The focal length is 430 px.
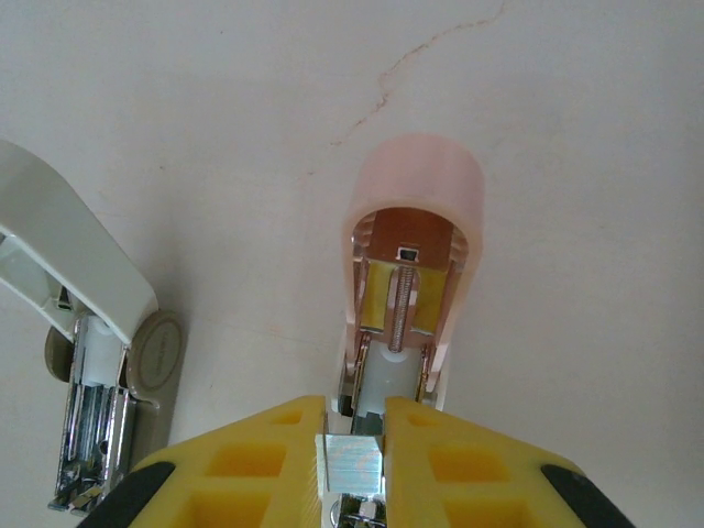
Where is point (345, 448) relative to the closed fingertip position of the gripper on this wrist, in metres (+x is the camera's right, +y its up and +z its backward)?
(-0.002, -0.005, 0.004)

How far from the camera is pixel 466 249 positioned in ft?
0.222

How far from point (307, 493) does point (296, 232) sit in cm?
8.5

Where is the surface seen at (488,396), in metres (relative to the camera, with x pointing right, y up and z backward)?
(0.040, -0.038, -0.123)

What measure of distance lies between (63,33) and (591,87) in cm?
17.8

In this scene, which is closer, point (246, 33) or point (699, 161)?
point (699, 161)

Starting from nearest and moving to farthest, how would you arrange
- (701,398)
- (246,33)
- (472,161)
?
1. (472,161)
2. (701,398)
3. (246,33)

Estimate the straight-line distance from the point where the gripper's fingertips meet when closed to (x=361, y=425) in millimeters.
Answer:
16

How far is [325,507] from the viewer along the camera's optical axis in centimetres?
11.8

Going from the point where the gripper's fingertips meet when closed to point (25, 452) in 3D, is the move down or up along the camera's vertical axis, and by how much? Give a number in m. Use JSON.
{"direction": "down", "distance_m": 0.028}

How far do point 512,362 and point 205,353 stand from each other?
0.092m

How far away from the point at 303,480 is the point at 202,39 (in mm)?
142

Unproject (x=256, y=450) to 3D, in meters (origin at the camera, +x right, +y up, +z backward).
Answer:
(-0.015, -0.031, -0.071)

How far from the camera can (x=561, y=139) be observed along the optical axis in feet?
0.414

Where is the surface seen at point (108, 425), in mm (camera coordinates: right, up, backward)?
(-66, -44, -118)

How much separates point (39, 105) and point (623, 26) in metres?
0.193

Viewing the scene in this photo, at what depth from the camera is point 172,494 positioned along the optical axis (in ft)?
0.184

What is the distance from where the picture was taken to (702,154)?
0.396ft

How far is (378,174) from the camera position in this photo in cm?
6.7

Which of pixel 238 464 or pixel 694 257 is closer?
pixel 238 464

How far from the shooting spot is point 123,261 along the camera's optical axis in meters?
0.103

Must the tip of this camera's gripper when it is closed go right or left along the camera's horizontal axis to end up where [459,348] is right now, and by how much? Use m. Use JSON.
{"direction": "right", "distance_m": 0.030}

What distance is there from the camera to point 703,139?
0.121 meters

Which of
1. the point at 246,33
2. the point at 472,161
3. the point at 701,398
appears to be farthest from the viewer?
the point at 246,33

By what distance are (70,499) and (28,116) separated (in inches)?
5.02

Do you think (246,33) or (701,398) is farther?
(246,33)

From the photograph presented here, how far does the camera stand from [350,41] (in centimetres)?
13.8
